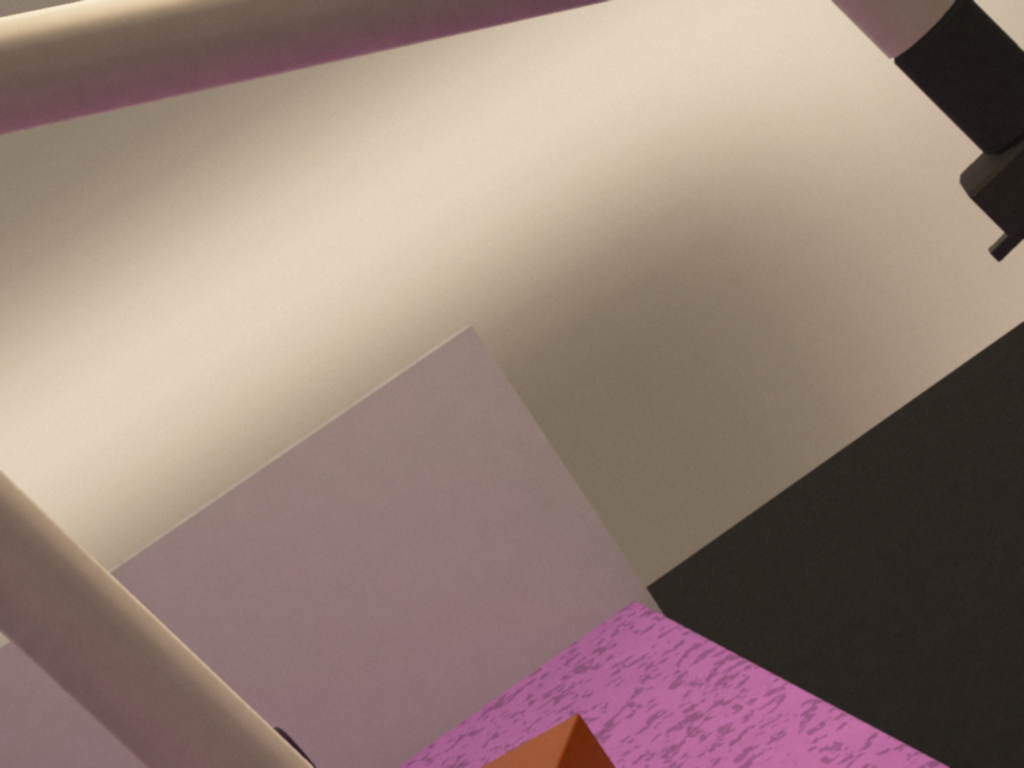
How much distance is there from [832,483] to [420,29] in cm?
462.7

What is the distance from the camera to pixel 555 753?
1340 mm

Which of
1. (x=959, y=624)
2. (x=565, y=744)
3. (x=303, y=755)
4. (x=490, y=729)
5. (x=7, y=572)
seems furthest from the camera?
(x=959, y=624)

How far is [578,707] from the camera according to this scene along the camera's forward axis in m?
1.720

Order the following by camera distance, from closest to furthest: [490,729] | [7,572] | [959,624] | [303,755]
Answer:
[7,572]
[303,755]
[490,729]
[959,624]

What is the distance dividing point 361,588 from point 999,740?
216.6 centimetres

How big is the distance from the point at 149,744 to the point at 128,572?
0.818 meters

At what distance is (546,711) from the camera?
175.6cm

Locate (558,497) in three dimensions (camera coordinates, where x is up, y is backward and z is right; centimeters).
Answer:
(-7.5, -186.4, 3.1)

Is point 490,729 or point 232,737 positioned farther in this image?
point 490,729

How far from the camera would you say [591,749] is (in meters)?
1.370

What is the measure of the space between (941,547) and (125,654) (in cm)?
391.3

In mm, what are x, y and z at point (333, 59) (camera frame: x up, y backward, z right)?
(124, -1076, -68)

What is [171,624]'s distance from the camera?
1.821 meters

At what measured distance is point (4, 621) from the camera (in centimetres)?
99.5

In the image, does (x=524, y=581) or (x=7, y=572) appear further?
(x=524, y=581)

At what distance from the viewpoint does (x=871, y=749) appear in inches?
52.78

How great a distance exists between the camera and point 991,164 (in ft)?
3.886

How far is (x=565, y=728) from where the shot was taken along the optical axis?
1.369 meters

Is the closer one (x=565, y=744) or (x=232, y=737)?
(x=232, y=737)

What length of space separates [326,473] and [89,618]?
842 millimetres

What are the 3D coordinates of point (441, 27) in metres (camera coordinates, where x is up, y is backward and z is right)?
(0.138, -1.088, -0.027)

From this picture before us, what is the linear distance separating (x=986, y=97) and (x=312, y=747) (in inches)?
32.68
